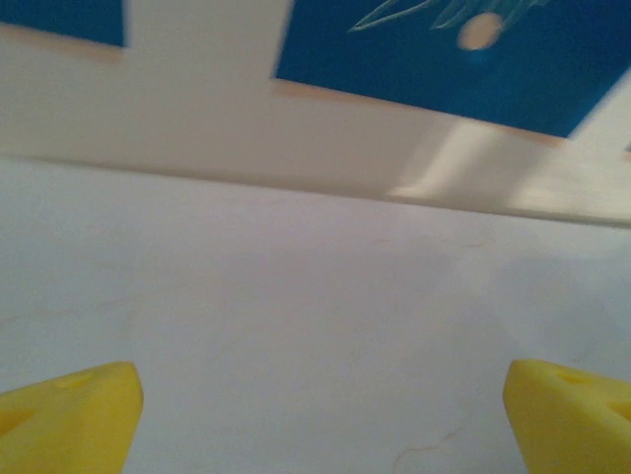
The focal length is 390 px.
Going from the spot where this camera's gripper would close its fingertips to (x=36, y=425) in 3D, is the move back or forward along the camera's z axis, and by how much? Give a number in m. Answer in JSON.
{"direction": "back", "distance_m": 0.029}

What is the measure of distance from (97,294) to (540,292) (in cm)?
49.1

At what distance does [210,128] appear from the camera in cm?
39.1

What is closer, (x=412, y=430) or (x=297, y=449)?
(x=297, y=449)

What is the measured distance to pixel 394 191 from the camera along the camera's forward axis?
522 millimetres

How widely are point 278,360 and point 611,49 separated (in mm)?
486

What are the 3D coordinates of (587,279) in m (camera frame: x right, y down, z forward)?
(0.380, 0.061, 0.539)

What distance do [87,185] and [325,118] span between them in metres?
0.25

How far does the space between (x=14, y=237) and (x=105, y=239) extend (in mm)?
66

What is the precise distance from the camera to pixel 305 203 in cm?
45.6

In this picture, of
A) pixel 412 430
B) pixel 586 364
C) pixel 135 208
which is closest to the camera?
pixel 412 430

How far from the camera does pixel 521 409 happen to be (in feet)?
0.29

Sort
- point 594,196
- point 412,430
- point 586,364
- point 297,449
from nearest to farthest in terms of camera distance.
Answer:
point 297,449 < point 412,430 < point 586,364 < point 594,196

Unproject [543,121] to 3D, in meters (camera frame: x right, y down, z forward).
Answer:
(0.288, -0.144, 0.486)

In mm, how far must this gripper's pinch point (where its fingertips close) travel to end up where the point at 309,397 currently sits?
227

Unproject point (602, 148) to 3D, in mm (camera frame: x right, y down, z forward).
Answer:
(413, -126, 552)

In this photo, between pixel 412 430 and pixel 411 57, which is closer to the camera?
pixel 412 430

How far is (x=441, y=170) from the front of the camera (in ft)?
1.68

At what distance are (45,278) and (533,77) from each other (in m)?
0.52

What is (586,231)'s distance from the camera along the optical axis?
2.086 ft

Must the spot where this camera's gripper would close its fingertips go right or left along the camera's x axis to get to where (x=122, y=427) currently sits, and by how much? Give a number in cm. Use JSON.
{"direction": "left", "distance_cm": 4.5}

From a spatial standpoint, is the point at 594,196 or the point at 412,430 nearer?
the point at 412,430

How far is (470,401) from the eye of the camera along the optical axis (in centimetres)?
34.5

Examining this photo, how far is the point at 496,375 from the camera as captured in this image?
37.4 centimetres

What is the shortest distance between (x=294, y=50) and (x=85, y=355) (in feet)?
0.98

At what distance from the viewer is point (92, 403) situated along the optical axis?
7.6cm

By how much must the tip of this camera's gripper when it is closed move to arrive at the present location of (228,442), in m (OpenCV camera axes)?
(-0.061, 0.106, 0.169)
